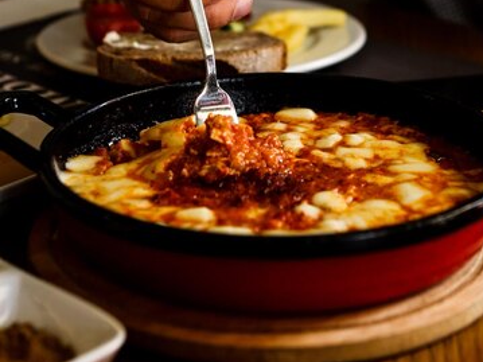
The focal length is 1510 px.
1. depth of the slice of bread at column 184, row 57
roughly 33.7 in
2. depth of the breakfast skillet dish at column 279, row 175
roughly 25.5 in
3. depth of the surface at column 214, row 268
roughly 22.8 in
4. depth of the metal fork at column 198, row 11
roughly 29.1 in
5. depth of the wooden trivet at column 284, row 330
roughly 23.2 in
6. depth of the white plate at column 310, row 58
roughly 35.9 in
